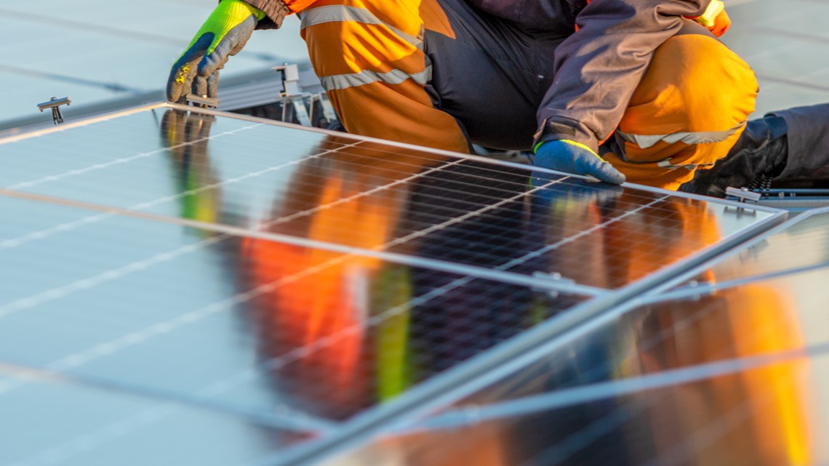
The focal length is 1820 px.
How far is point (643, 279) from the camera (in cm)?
234.0
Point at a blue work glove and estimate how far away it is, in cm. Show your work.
Position in the image: (575, 160)
Edge pixels: (536, 148), (624, 177)
Size in the image = sqrt((624 - 536)^2 + (177 - 148)^2) = 93 px
Physical size: about 14.8 cm
Depth = focal length * physical size / size in the image = 1820 * 14.8 / 93 = 289.6 cm
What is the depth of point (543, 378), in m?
2.11
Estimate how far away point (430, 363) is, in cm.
212.3
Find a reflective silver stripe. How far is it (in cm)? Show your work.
Position in the image: (679, 137)
Edge pixels: (624, 139), (744, 124)
Size in the image = sqrt((744 - 624)^2 + (139 - 124)^2) = 121 px
Physical size: about 20.8 cm
Depth = focal length * physical size / size in the image = 1820 * 20.8 / 121 = 312.9 cm
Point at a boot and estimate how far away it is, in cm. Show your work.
Position in the image: (746, 159)
Edge pixels: (685, 192), (786, 131)
Size in the image = sqrt((786 - 685)^2 + (192 - 131)^2) = 118 px
Physical size: about 22.3 cm
Depth = focal length * physical size / size in the image = 1820 * 22.3 / 118 = 343.9 cm
